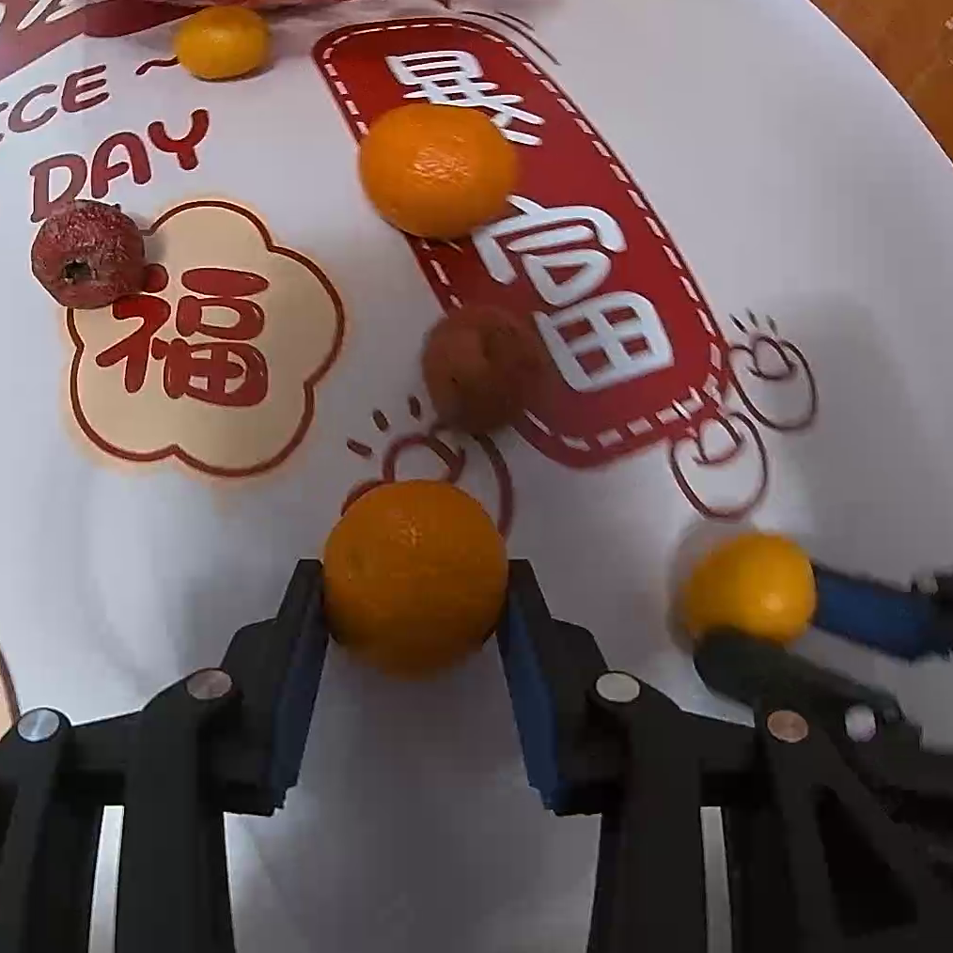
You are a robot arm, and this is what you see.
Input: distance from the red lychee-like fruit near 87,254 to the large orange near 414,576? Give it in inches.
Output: Best guess: 4.5 in.
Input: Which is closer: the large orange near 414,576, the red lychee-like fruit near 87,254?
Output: Going with the large orange.
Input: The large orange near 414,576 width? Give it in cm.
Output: Something like 3.4 cm.
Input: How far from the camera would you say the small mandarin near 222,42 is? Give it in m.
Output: Looks like 0.166 m.
